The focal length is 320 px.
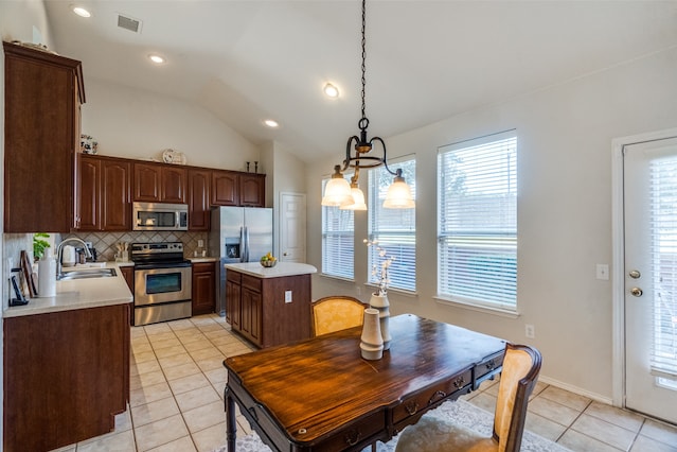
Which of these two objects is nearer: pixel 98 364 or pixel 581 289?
pixel 98 364

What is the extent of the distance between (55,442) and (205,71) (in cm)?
442

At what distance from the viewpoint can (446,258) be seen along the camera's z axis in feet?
12.1

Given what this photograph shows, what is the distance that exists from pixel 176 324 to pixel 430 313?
11.9 feet

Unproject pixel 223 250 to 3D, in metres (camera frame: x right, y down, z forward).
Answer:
(-1.84, 0.40, 5.14)

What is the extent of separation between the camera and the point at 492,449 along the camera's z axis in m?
1.37

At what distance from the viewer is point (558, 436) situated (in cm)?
216

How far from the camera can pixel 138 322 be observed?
4.66 m

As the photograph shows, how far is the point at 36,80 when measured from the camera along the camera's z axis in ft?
6.46

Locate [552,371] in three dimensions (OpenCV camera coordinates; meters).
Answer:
(1.88, 1.28, 2.85)

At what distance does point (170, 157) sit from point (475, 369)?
5458 millimetres

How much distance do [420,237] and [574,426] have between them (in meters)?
2.20

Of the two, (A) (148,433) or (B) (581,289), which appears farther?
(B) (581,289)

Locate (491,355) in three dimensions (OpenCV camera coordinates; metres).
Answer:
(0.81, 0.69, 1.72)

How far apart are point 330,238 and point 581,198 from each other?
3616 mm

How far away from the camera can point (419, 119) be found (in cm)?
384

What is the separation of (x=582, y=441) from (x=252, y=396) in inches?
87.1

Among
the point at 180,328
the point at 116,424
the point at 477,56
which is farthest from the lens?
the point at 180,328

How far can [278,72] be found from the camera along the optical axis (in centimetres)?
407

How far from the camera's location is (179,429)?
2.27 m

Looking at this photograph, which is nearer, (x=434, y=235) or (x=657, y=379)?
(x=657, y=379)

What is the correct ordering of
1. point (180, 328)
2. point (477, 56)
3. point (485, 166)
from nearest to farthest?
point (477, 56), point (485, 166), point (180, 328)

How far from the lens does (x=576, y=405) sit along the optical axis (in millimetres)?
2519
